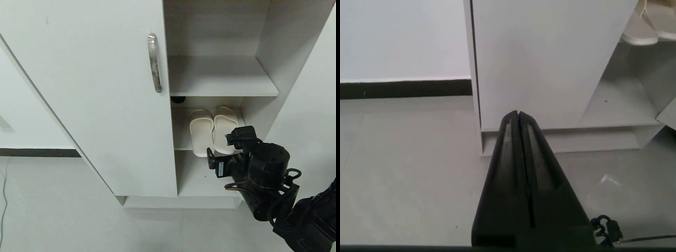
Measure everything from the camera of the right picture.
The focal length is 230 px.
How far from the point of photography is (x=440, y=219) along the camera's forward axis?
504 millimetres

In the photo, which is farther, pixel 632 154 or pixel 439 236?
pixel 632 154

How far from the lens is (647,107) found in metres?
0.55

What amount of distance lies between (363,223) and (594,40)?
587 millimetres

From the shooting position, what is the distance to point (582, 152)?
2.087 feet

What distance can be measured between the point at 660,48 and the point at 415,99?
2.167 feet

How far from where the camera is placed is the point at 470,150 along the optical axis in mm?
611

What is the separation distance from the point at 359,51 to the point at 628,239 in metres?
0.80

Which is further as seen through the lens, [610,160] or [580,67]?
[610,160]

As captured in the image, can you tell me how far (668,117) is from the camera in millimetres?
523

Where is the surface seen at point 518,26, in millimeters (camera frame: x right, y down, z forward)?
(14, -141, 323)

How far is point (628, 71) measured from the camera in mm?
624

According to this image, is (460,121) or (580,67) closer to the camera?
(580,67)

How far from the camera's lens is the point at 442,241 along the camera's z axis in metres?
0.48

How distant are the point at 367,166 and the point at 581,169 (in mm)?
551

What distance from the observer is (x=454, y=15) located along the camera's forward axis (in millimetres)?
532

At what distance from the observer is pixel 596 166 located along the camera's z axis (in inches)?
24.16

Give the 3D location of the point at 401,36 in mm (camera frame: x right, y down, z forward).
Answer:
(-266, -222, 557)

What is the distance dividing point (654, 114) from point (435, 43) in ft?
1.84

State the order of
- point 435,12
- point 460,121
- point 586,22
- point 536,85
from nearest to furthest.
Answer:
point 586,22
point 536,85
point 435,12
point 460,121

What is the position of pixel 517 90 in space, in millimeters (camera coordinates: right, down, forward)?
(16, -65, 419)

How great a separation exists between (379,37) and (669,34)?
617mm

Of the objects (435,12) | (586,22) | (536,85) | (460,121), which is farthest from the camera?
(460,121)
